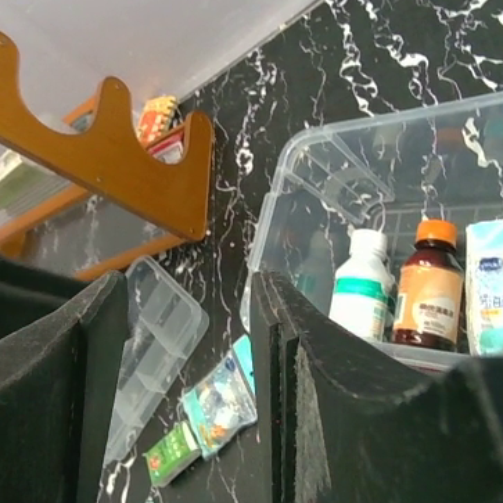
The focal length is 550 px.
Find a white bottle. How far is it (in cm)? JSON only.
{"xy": [365, 283], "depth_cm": 42.4}
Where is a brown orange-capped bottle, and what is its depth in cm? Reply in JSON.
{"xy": [430, 290], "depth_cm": 38.3}
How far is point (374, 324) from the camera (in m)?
0.415
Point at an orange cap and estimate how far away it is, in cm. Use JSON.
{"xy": [433, 229], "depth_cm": 40.9}
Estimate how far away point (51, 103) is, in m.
0.876
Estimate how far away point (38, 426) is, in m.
0.075
